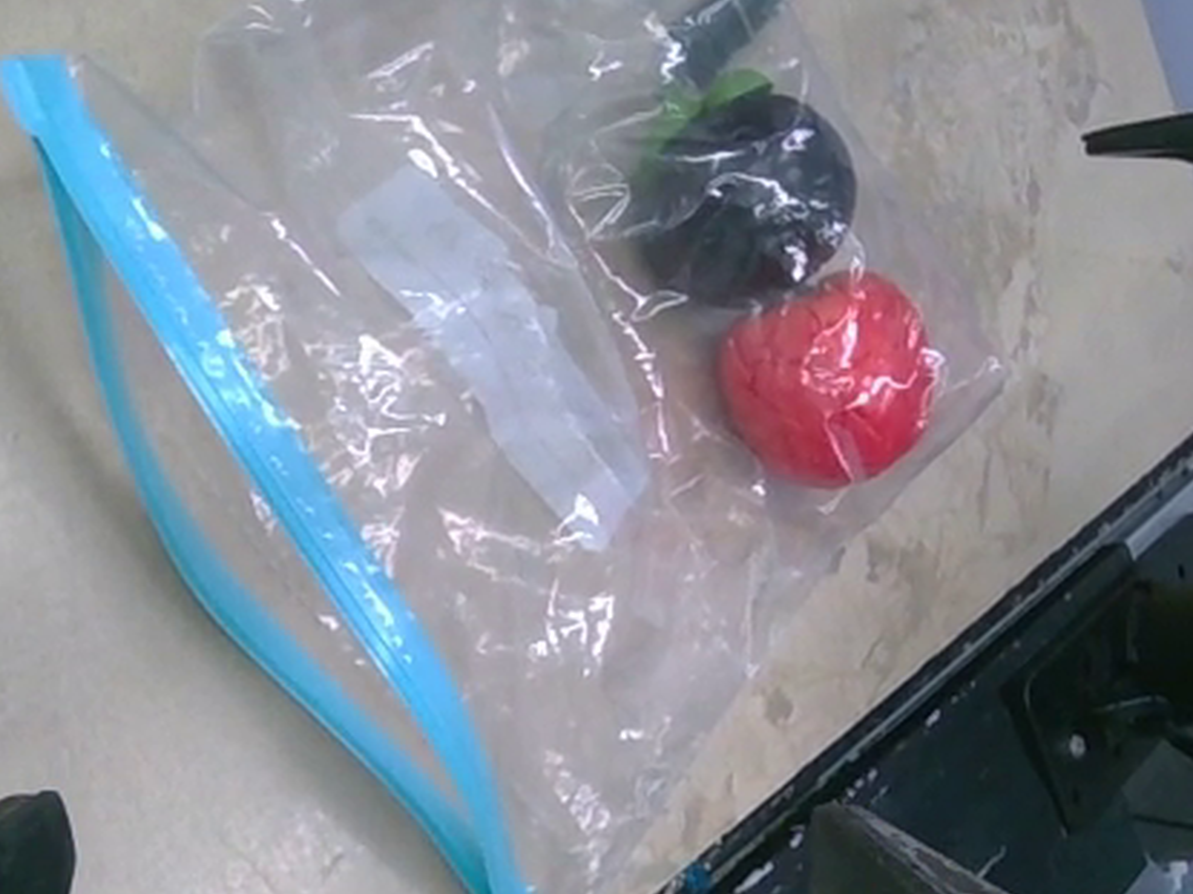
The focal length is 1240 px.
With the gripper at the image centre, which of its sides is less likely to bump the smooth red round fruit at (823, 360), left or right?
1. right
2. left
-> 2
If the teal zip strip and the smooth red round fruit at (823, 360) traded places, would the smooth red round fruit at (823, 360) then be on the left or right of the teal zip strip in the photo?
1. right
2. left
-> 2
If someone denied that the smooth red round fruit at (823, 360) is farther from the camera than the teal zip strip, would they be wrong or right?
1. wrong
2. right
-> 1
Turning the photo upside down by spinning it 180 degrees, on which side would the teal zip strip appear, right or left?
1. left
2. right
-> 2
